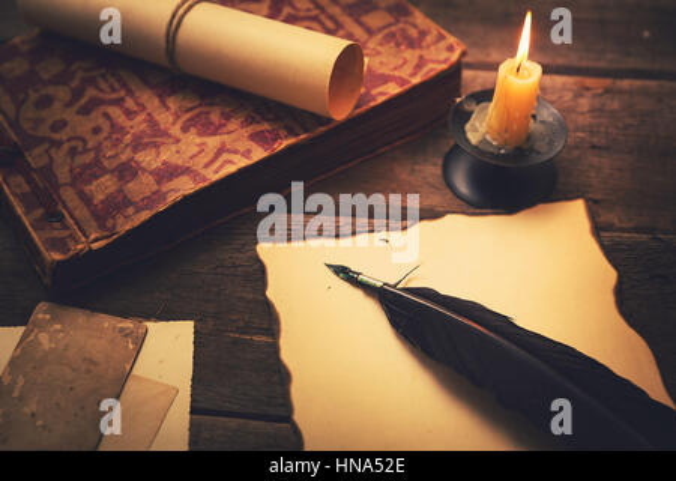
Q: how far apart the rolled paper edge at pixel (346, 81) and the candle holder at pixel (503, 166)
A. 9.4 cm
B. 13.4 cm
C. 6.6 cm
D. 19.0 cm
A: A.
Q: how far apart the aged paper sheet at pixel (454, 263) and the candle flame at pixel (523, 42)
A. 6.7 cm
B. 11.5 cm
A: B.
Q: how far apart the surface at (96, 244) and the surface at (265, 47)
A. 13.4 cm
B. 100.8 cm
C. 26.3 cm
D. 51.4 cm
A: A.
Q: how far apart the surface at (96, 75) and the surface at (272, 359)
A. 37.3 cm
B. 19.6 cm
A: B.
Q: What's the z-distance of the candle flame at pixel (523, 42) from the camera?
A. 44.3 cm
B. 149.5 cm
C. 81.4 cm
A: A.
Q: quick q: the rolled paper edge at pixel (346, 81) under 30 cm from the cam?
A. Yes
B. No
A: B.
